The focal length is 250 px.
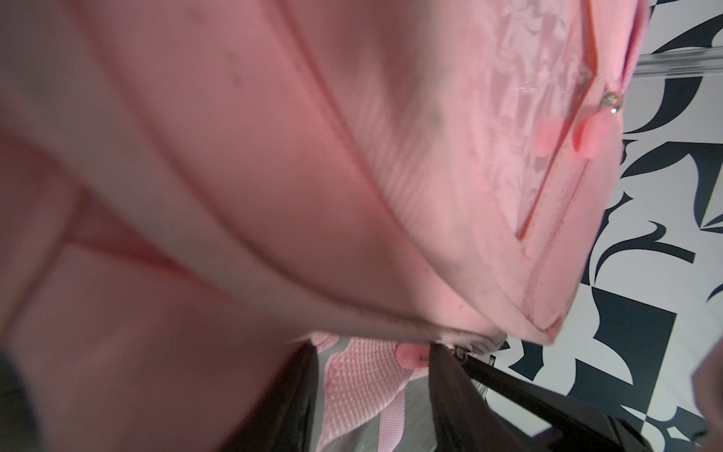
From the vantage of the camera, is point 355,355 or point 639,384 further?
point 639,384

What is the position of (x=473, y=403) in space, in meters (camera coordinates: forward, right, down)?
(0.066, 0.027, 0.045)

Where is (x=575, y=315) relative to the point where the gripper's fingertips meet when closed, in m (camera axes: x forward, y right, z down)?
(0.507, 0.489, 0.168)

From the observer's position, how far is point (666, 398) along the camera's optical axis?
20.20 inches

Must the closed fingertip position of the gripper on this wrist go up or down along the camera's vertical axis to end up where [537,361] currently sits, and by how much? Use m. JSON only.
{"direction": "down", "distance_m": 0.285}

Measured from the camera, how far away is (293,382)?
73 mm

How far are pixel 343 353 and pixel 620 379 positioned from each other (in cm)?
76.1

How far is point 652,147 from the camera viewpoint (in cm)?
55.7

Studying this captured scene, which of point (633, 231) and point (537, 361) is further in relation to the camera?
point (537, 361)

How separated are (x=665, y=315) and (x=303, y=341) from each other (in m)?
0.781

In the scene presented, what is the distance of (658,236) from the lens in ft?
1.768

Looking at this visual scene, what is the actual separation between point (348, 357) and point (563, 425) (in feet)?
0.311

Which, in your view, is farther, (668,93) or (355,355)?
(668,93)

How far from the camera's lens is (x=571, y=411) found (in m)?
0.113

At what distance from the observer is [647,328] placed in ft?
1.755

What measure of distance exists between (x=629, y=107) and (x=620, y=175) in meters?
0.150

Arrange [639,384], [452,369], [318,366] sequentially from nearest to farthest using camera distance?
[452,369], [318,366], [639,384]

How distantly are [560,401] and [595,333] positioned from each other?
65.3 centimetres

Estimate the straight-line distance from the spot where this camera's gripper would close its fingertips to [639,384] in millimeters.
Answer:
773

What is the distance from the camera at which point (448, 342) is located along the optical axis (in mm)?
122

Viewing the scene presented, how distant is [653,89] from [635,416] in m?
0.666

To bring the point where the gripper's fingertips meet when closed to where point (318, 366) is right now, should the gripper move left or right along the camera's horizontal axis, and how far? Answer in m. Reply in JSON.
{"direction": "left", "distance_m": 0.020}

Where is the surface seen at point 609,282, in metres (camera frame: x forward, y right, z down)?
(0.574, 0.545, 0.139)

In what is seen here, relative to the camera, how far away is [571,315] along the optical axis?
60.5 cm

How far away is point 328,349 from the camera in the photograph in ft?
0.339

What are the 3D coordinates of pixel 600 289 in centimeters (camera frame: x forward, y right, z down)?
(58.1, 53.0, 15.5)

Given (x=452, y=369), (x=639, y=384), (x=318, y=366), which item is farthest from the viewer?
(x=639, y=384)
